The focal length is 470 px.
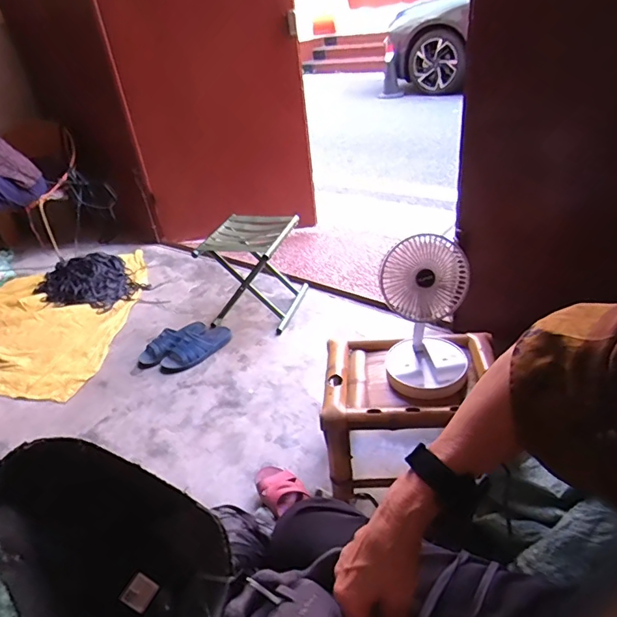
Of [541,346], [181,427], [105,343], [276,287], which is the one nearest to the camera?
[541,346]

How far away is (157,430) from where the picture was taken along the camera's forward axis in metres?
1.26

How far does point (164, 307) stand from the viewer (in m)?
1.80

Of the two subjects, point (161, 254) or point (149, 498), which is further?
point (161, 254)

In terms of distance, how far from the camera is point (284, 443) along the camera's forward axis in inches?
46.80

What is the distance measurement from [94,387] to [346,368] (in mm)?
884

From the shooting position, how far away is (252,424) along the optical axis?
1240 millimetres

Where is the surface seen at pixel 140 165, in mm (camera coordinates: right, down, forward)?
(-787, -668, 2195)

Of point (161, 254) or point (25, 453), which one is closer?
point (25, 453)

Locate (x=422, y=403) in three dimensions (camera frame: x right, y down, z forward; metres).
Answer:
(0.223, 0.186, 0.916)

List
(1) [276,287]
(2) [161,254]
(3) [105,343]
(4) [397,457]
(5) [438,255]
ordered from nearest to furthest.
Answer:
1. (5) [438,255]
2. (4) [397,457]
3. (3) [105,343]
4. (1) [276,287]
5. (2) [161,254]

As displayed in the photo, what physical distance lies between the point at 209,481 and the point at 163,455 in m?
0.16

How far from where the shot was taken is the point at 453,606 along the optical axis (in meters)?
0.43

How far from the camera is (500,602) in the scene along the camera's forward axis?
0.43 meters

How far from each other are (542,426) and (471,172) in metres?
1.15

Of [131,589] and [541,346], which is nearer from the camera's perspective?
[541,346]

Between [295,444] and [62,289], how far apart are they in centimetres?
132.3

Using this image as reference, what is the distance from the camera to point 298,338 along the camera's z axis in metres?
1.56

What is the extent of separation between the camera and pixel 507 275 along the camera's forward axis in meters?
1.68

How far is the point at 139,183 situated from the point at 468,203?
1549mm

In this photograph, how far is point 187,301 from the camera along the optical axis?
6.003 feet

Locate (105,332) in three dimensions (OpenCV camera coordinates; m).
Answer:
(-0.741, 0.087, 1.715)

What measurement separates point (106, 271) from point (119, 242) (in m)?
0.41
